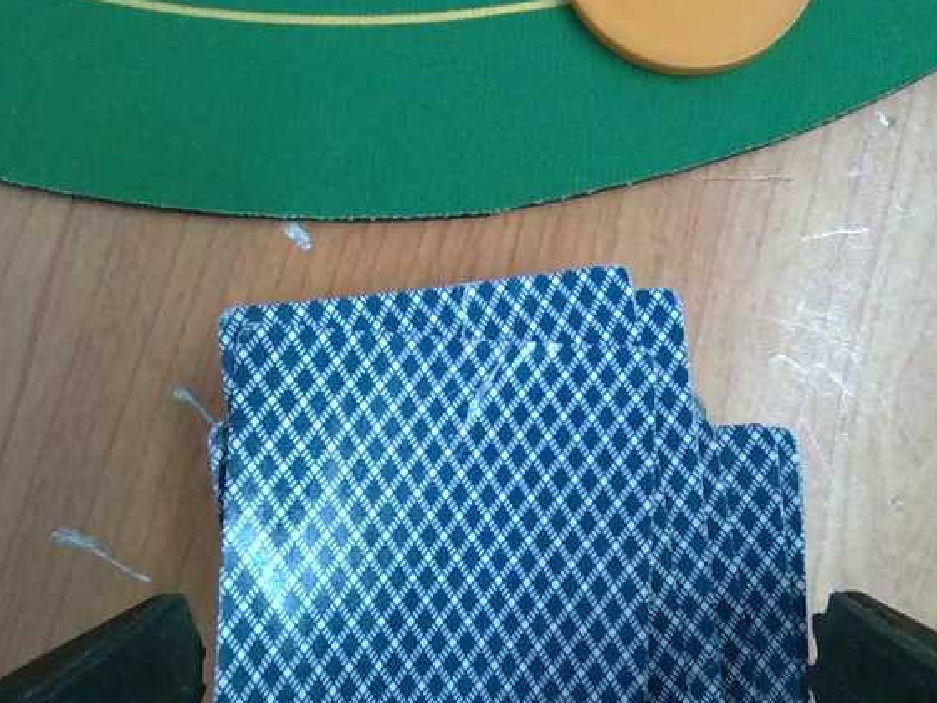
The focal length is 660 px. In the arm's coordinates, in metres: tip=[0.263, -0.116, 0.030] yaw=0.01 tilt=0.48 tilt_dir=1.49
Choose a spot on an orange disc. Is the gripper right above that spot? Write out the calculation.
Orange disc: at (680, 34)
Going straight down, the gripper lands at: (504, 636)
Offset right in the image ≈ 0.033 m
Offset up in the image ≈ 0.102 m
Image right, in the arm's axes = (cos(yaw), sin(yaw)) = (cos(0.01), sin(0.01)) = (1.000, 0.010)
Image up, in the arm's axes = (-sin(yaw), cos(yaw)) = (-0.010, 1.000)
Move = offset right × image right + offset up × image up = 0.033 × (1.000, 0.010) + 0.102 × (-0.010, 1.000) = (0.032, 0.102) m
Goal = tip + move = (0.263, -0.116) + (0.032, 0.102) = (0.295, -0.014) m
Distance to move = √(0.032² + 0.102²) = 0.107 m
Lined up (within 0.02 m)? 0.107 ≥ 0.02, so no
